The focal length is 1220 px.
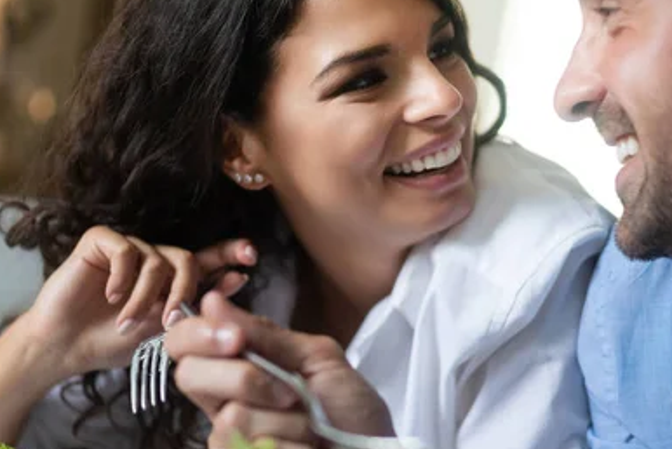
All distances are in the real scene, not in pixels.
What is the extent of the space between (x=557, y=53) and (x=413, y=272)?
1.81 metres

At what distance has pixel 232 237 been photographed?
1.67 m

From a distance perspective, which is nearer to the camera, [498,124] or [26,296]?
[498,124]

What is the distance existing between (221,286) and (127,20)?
0.47 metres

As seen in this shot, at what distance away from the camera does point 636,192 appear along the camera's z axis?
3.58 ft

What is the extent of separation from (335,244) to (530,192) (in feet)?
0.87

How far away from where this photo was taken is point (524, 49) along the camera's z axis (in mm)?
3210

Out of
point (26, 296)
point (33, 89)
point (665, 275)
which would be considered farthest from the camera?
point (33, 89)

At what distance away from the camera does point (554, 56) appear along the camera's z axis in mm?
3120

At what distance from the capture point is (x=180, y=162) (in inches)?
63.0

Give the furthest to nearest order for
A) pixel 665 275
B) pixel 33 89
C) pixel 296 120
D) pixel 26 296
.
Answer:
pixel 33 89, pixel 26 296, pixel 296 120, pixel 665 275

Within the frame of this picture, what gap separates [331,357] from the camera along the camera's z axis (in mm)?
786

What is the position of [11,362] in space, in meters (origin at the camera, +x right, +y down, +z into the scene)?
(-0.40, 0.17, 1.49)

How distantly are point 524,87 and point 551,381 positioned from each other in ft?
6.52

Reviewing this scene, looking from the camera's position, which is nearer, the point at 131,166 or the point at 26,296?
the point at 131,166

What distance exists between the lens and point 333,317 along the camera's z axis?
1644 millimetres

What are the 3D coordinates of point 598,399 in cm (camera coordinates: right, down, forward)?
(28, 19, 129)

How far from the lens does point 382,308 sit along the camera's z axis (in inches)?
57.1

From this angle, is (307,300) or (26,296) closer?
(307,300)

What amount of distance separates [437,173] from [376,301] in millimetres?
229

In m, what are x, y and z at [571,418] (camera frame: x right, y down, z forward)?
(0.26, 0.21, 1.31)

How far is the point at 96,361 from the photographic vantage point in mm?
1486

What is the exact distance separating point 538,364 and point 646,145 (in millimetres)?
339
